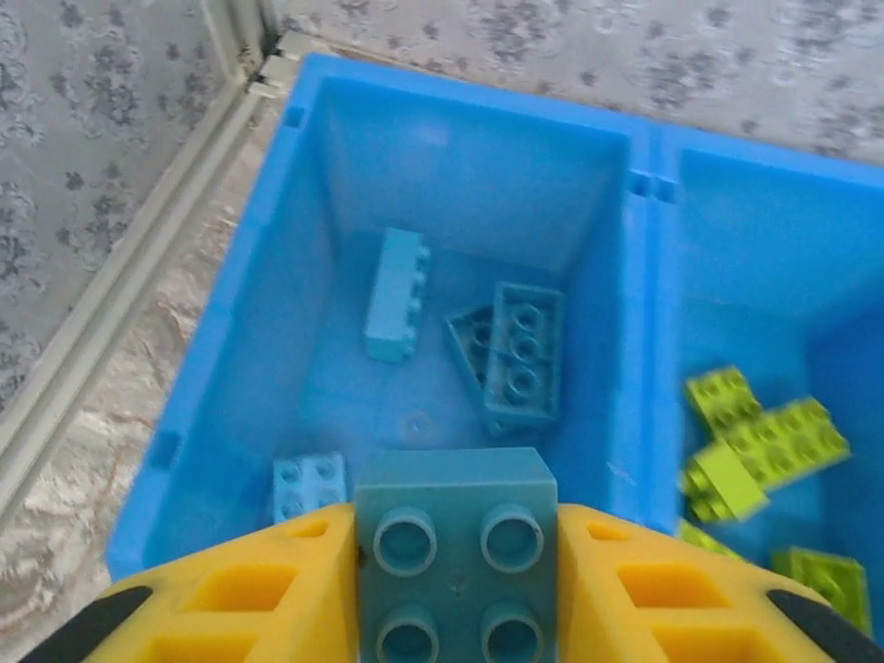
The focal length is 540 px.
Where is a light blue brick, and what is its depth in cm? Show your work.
Pixel: (401, 276)
Opposite edges: (386, 361), (407, 232)
Apparent span = sqrt((407 - 386)^2 + (361 - 232)^2) = 131 px
True span ≈ 6.9 cm
Depth = focal length * true span / apparent span = 540 * 6.9 / 131 = 28.4 cm
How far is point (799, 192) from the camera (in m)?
0.235
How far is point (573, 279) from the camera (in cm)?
27.9
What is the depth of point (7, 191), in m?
0.275
